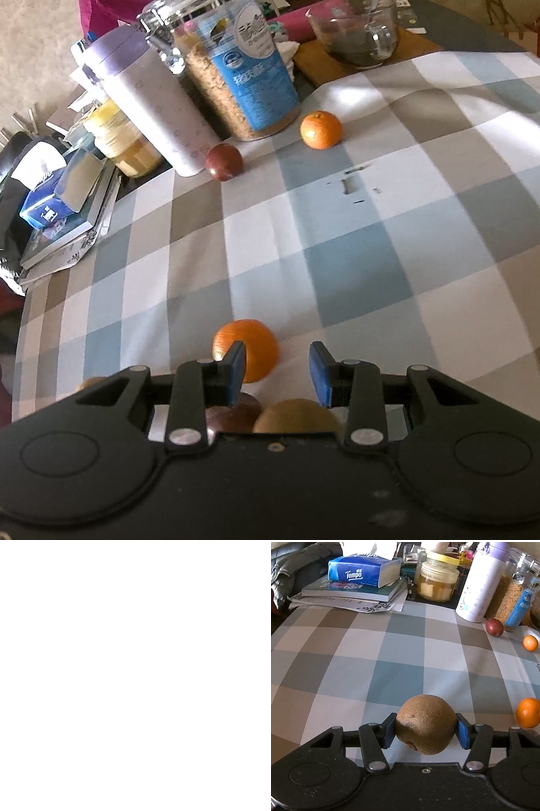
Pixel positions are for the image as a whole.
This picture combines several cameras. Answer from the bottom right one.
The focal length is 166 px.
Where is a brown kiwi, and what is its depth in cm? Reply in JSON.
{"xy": [425, 724], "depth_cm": 11.8}
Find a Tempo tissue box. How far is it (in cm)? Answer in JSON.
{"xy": [363, 570], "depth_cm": 28.7}
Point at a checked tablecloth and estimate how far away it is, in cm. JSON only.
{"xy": [358, 666], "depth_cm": 20.2}
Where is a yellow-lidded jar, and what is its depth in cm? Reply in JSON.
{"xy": [438, 579], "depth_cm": 31.4}
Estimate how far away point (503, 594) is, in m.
0.299
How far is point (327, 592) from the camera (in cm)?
28.9
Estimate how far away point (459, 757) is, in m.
0.157
